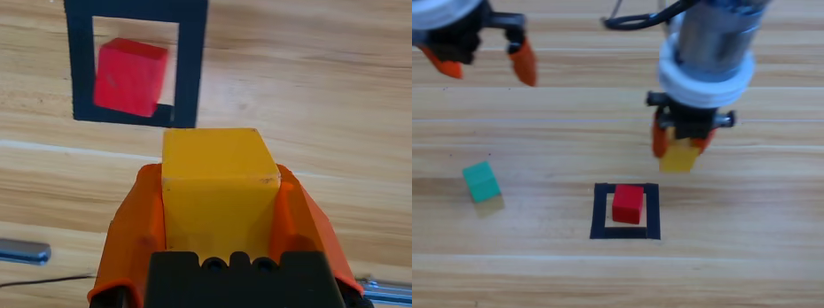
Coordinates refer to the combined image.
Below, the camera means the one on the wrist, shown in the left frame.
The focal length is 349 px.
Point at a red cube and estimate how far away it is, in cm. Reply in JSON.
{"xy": [129, 77], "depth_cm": 22.5}
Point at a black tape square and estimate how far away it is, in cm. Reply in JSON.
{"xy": [79, 51], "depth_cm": 26.1}
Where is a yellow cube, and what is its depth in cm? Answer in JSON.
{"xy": [217, 189], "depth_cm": 11.9}
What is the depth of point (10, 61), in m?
0.268
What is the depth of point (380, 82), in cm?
25.6
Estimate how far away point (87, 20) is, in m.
0.250
